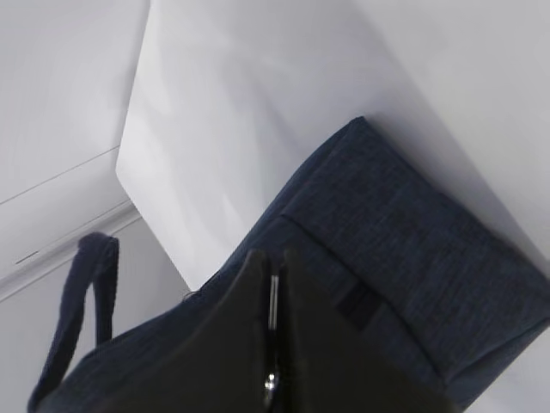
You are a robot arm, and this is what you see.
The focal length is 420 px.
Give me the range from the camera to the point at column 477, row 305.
0.189 m
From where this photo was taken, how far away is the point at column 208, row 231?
0.552 m
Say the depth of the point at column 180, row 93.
0.401 m
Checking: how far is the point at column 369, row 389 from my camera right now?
0.060 m
